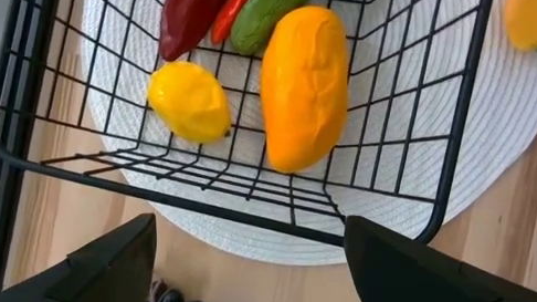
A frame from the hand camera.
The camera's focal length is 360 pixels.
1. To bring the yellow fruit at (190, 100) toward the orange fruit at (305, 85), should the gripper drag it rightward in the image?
yes
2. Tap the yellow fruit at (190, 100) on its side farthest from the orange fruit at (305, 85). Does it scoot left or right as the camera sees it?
right
